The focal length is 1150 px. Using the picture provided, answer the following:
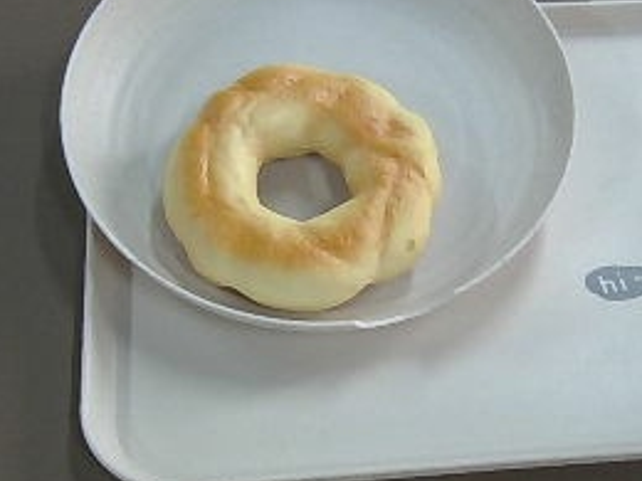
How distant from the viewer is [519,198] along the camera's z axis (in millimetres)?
451

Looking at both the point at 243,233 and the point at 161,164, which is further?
the point at 161,164

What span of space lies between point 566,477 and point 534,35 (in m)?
0.18

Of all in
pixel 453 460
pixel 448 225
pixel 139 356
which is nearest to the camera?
pixel 453 460

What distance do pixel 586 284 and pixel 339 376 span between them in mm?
104

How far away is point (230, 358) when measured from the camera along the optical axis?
41.9 centimetres

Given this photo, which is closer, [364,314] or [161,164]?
[364,314]

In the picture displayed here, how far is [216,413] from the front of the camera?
40.6 centimetres

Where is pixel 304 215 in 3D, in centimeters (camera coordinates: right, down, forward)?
(-0.6, -0.9, 45.2)

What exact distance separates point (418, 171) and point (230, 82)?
4.00 inches

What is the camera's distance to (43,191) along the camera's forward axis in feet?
1.54

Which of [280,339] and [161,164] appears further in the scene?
[161,164]

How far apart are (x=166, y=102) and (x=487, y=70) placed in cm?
13.3

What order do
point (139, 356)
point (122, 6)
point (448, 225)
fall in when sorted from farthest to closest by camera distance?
point (122, 6) → point (448, 225) → point (139, 356)

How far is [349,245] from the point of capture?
41.3 cm

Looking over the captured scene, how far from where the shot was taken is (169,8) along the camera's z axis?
1.621ft

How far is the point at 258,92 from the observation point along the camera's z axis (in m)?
0.45

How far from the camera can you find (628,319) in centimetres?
42.8

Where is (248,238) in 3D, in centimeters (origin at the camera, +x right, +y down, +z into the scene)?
(-2.6, -0.1, 41.4)

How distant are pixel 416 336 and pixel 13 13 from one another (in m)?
0.24

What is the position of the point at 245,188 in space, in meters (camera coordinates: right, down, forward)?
(-0.028, -0.019, 0.430)

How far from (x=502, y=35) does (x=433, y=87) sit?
1.39 inches

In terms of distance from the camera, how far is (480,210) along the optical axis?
453 mm
